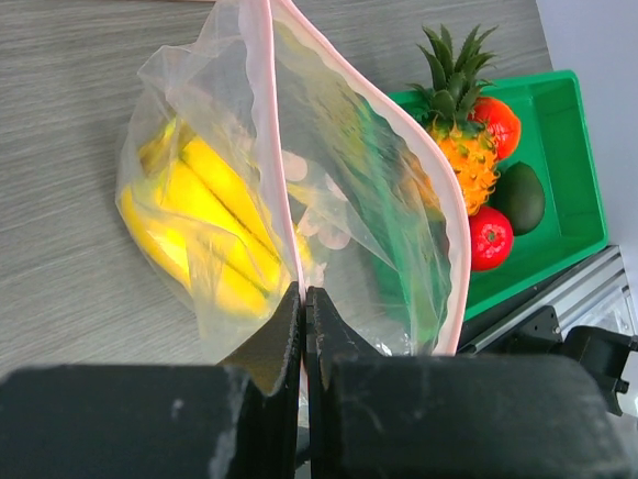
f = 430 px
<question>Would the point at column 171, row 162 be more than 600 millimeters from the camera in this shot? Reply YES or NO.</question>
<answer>NO.</answer>
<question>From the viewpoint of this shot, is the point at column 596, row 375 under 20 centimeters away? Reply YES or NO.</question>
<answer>NO.</answer>
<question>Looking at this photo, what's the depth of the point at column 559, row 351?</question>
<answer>Around 49.6 centimeters.</answer>
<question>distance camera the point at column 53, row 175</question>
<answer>Looks like 33.5 centimeters.</answer>
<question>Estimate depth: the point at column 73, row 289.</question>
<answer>Approximately 33.8 centimeters.</answer>
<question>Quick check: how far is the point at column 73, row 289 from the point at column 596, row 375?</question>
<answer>roughly 50.4 centimeters</answer>
